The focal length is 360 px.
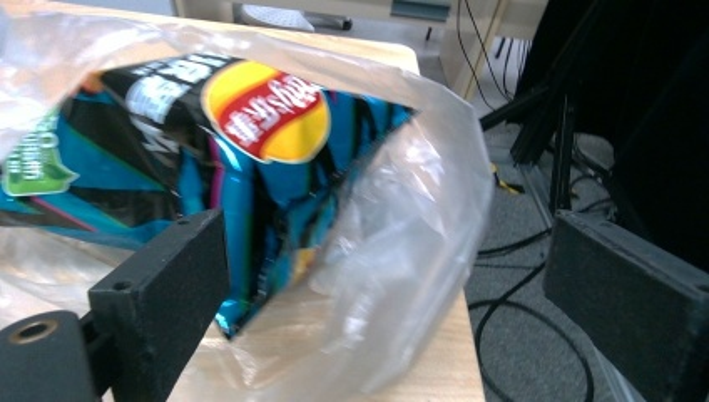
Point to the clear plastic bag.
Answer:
[418,218]

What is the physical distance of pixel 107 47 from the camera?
0.718ft

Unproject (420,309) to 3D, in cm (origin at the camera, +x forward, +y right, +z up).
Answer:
(21.4, 3.9, -6.4)

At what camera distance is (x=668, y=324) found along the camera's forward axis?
63 millimetres

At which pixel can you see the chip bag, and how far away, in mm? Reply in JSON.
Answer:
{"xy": [251, 158], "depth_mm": 142}

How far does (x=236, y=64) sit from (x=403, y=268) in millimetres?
147

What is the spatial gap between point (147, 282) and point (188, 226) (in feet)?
0.07

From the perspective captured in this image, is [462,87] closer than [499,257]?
No

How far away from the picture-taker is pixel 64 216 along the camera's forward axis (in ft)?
0.61

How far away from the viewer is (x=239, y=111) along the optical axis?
0.15 meters

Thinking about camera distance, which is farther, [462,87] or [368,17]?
[462,87]

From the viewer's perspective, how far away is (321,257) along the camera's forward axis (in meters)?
0.22

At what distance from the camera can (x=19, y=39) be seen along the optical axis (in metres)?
0.19

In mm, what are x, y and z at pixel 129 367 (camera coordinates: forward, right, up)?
(61, -38, -28)

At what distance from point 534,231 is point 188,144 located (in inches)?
47.79

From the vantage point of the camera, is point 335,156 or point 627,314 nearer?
point 627,314

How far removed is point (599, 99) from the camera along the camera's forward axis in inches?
44.97

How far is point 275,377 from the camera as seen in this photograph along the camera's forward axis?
0.598 feet

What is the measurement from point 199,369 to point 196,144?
0.11 m
